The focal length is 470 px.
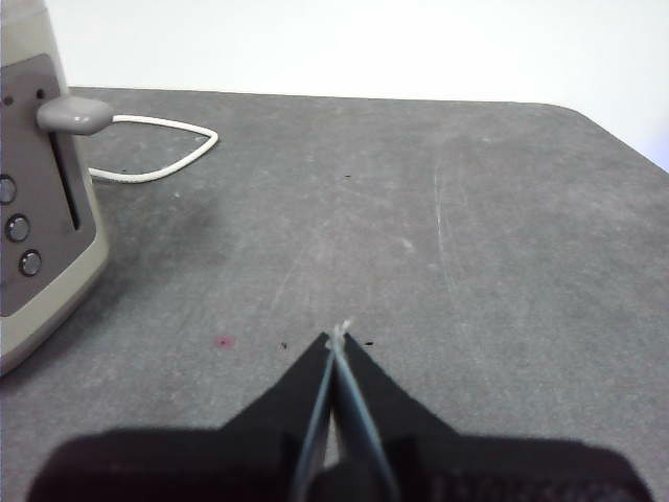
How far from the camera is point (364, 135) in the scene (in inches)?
23.70

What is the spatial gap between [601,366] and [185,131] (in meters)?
0.503

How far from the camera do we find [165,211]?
418mm

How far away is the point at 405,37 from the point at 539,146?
258 millimetres

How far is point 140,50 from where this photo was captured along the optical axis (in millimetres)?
687

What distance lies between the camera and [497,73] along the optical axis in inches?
28.45

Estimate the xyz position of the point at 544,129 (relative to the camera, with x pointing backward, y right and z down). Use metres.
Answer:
(-0.658, 0.280, -0.167)

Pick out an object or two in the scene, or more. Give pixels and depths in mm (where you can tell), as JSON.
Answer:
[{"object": "white cable", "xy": [160, 175]}, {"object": "button", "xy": [18, 228], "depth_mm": 233}]

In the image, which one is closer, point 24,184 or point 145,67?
point 24,184

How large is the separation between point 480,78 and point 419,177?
1.032 feet

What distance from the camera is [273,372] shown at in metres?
0.274

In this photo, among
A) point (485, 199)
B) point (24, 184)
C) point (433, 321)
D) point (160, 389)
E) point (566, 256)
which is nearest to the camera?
point (24, 184)

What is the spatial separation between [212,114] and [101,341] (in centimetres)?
42.4

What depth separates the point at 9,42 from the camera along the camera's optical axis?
0.213 metres

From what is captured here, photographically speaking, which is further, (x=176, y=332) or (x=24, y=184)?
(x=176, y=332)

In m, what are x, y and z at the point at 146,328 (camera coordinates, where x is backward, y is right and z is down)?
(-0.298, -0.123, 0.050)

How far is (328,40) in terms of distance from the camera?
690mm

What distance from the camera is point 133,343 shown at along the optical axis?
0.942 ft
